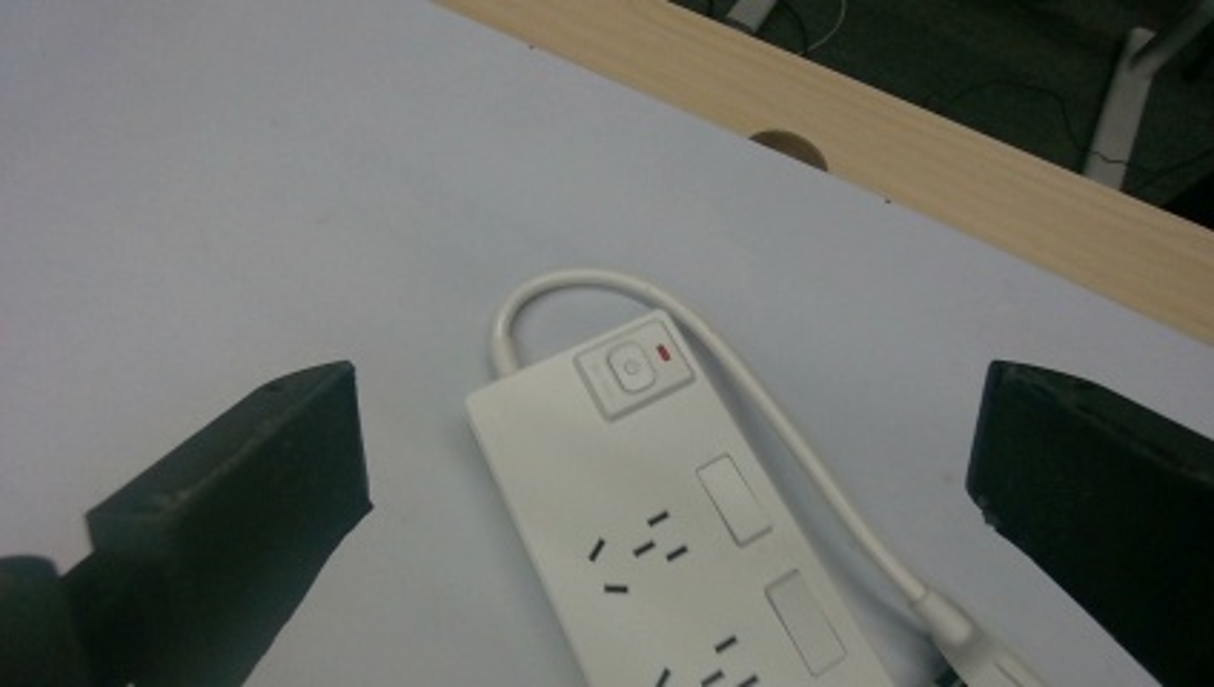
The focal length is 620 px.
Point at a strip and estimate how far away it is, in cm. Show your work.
Pixel: (674, 528)
Endpoints: (553, 609), (771, 484)
Span in pixels = √((771 - 553)² + (609 - 484)²) = 251 px
True span ≈ 8.5 cm
Depth = focal length × true span / span in pixels = 620 × 8.5 / 251 = 21.0 cm
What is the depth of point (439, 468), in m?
0.236
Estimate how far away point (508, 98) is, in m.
0.310
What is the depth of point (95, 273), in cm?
25.9
